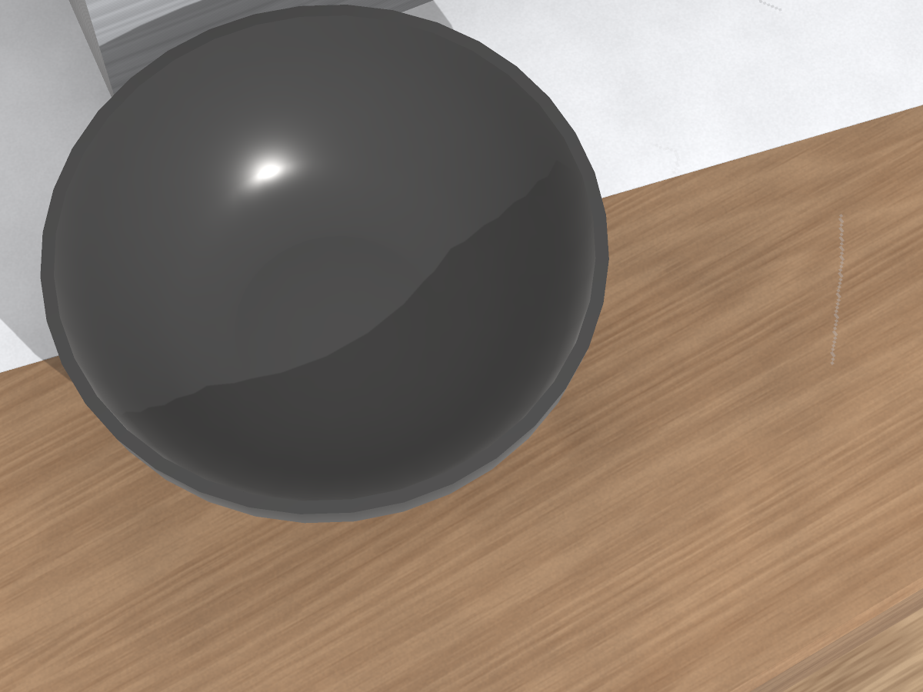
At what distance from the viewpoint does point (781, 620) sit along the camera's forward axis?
0.489 meters

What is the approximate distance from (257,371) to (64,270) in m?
0.056

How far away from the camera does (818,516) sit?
49.9cm

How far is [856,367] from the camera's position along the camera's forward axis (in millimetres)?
515

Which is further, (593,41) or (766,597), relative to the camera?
(593,41)

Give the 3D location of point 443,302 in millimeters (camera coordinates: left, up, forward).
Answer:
(4, 11, 517)

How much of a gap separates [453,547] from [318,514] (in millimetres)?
56

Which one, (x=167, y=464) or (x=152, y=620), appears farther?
(x=152, y=620)

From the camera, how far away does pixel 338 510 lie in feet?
1.475

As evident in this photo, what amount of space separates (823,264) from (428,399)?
0.344 ft

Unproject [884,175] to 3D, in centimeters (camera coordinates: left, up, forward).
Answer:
(-10.6, 4.3, 53.6)

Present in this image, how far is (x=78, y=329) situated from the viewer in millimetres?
481

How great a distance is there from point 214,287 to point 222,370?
0.87 inches

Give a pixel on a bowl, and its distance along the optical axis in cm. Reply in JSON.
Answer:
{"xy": [324, 262], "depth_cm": 52.2}

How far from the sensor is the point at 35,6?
55.7 centimetres

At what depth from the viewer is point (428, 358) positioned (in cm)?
51.1

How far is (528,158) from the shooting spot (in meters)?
0.503

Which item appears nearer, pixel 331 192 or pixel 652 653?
pixel 652 653
